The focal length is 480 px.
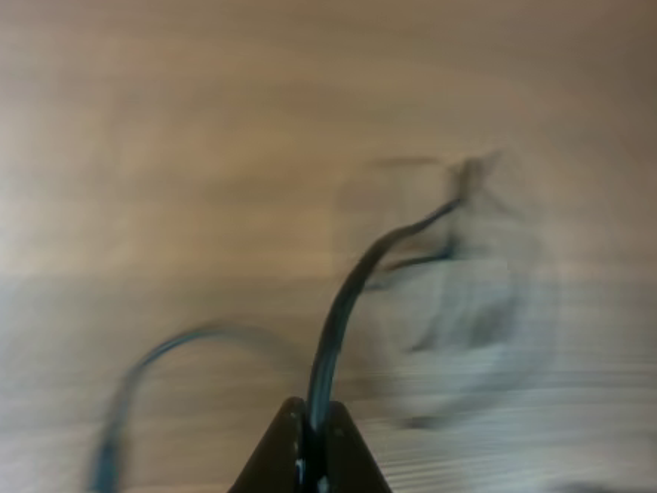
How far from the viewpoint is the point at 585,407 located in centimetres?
36.1

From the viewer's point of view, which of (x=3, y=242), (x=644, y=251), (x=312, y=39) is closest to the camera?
(x=3, y=242)

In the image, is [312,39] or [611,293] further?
[611,293]

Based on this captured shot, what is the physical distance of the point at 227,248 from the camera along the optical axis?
0.921ft

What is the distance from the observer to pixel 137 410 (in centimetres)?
26.5

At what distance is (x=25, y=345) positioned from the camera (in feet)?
0.815

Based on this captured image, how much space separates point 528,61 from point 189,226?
261mm

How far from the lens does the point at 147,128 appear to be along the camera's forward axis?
0.267 meters

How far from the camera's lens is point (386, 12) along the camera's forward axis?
0.311 meters

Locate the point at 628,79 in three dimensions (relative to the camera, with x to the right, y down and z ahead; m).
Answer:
(0.229, -0.128, 0.372)

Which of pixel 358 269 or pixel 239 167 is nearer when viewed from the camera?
pixel 239 167

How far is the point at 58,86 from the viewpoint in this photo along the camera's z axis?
0.831ft

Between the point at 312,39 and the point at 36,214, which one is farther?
the point at 312,39

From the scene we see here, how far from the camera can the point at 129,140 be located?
26.4 cm

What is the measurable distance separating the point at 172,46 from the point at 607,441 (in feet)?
1.352

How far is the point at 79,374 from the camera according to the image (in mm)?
256

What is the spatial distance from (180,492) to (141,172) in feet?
0.603

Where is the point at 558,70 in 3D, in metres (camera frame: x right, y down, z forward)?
(0.166, -0.127, 0.352)

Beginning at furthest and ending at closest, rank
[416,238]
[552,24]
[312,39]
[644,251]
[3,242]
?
[644,251]
[552,24]
[416,238]
[312,39]
[3,242]

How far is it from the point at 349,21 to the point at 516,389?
0.899ft

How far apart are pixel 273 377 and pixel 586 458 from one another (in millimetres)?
253

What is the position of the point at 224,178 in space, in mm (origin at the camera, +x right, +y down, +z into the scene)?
(-61, -39, 280)

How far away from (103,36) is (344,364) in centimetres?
23.5
